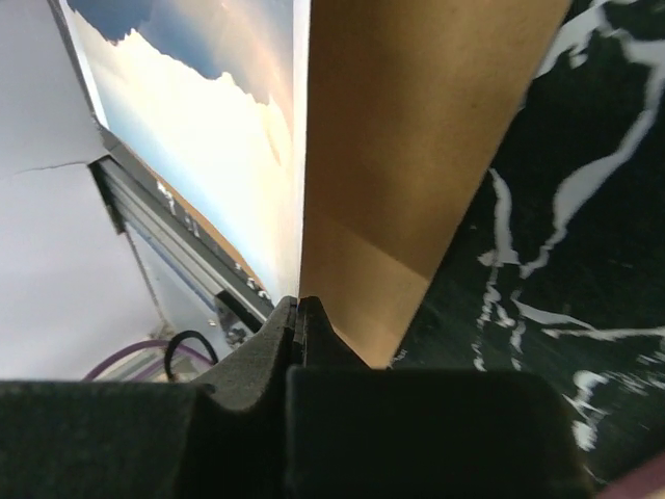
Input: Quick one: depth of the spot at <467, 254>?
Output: 5.6 in, roughly.
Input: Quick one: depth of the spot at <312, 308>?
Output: 5.1 in, roughly.
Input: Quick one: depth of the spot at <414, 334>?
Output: 7.3 in, roughly.
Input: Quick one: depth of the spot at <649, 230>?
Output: 3.9 in, roughly.
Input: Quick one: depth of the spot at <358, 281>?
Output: 7.5 in, roughly.
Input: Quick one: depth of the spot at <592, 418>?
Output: 5.4 in, roughly.
